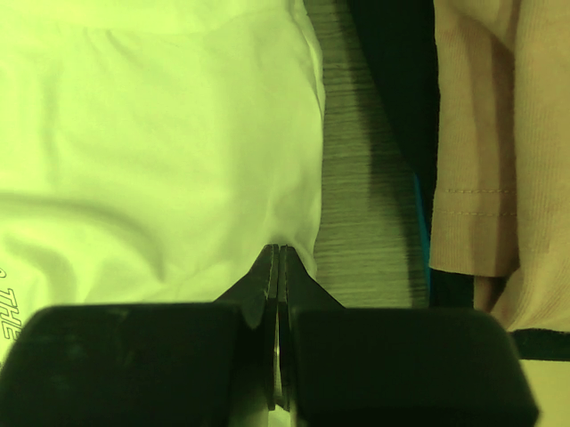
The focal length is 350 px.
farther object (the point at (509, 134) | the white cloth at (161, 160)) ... The white cloth at (161, 160)
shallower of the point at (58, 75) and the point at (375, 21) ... The point at (375, 21)
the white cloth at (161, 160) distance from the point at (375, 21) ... 10.4 cm
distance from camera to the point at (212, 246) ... 16.1 cm
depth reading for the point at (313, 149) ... 14.5 cm
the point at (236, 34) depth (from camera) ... 14.3 cm
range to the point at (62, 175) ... 15.6 cm
